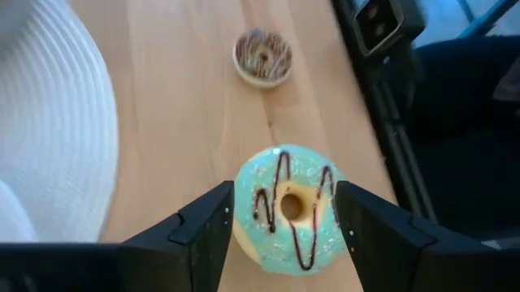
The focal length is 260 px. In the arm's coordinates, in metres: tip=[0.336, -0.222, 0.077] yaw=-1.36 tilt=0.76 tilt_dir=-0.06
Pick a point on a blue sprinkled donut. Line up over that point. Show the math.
Blue sprinkled donut: pixel (289, 238)
Spot straight below the gripper: (260, 210)
Offset right in the picture ≈ 0.016 m
Offset up in the picture ≈ -0.015 m
Picture right, in the arm's axes = (cos(yaw), sin(yaw)) = (cos(-1.36), sin(-1.36)) = (0.209, -0.978)
Picture up, in the arm's axes = (-sin(yaw), cos(yaw)) = (0.978, 0.209)
Move = offset right · picture right + offset up · picture up = 0.016 · (0.209, -0.978) + (-0.015) · (0.978, 0.209) = (-0.011, -0.019) m
Target = tip + move = (0.336, -0.222) + (-0.011, -0.019) = (0.325, -0.241) m
Distance to move = √((-0.011)² + (-0.019)²) = 0.022 m
Lined up before the move (within 0.02 m)? 0.022 ≥ 0.02, so no
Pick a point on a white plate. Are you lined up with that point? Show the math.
White plate: pixel (58, 118)
Spot straight below the gripper: (260, 210)
Offset right in the picture ≈ -0.127 m
Offset up in the picture ≈ 0.057 m
Picture right, in the arm's axes = (cos(yaw), sin(yaw)) = (cos(-1.36), sin(-1.36)) = (0.209, -0.978)
Picture up, in the arm's axes = (-sin(yaw), cos(yaw)) = (0.978, 0.209)
Move = offset right · picture right + offset up · picture up = -0.127 · (0.209, -0.978) + 0.057 · (0.978, 0.209) = (0.029, 0.136) m
Target = tip + move = (0.336, -0.222) + (0.029, 0.136) = (0.365, -0.086) m
Distance to move = √(0.029² + 0.136²) = 0.139 m
Lined up (within 0.02 m)? 0.139 ≥ 0.02, so no
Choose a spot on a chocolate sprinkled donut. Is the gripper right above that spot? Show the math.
Chocolate sprinkled donut: pixel (264, 53)
Spot straight below the gripper: (260, 210)
Offset right in the picture ≈ 0.004 m
Offset up in the picture ≈ 0.121 m
Picture right, in the arm's axes = (cos(yaw), sin(yaw)) = (cos(-1.36), sin(-1.36)) = (0.209, -0.978)
Picture up, in the arm's axes = (-sin(yaw), cos(yaw)) = (0.978, 0.209)
Move = offset right · picture right + offset up · picture up = 0.004 · (0.209, -0.978) + 0.121 · (0.978, 0.209) = (0.119, 0.021) m
Target = tip + move = (0.336, -0.222) + (0.119, 0.021) = (0.455, -0.201) m
Distance to move = √(0.119² + 0.021²) = 0.121 m
Lined up (within 0.02 m)? 0.121 ≥ 0.02, so no
